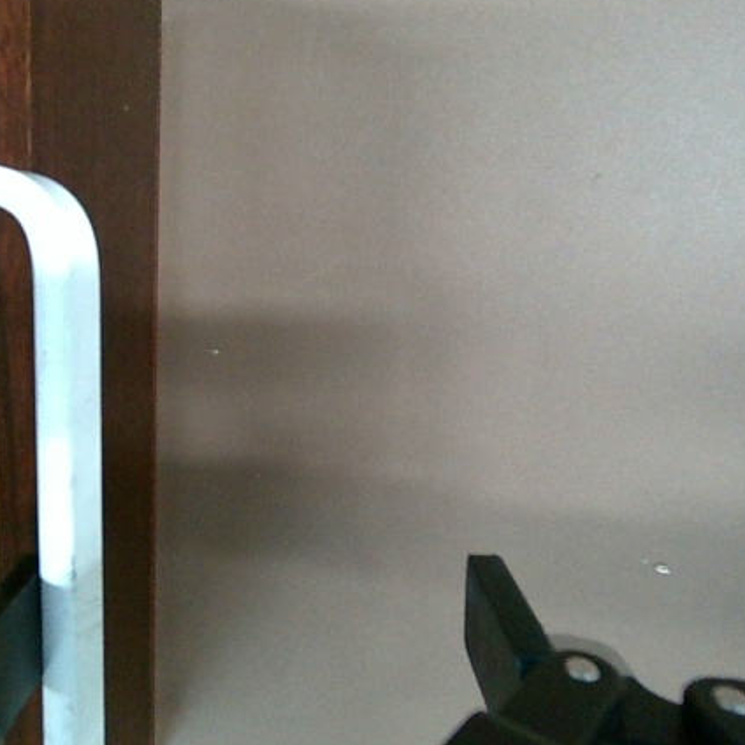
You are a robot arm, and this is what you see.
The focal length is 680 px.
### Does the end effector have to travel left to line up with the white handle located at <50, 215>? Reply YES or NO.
YES

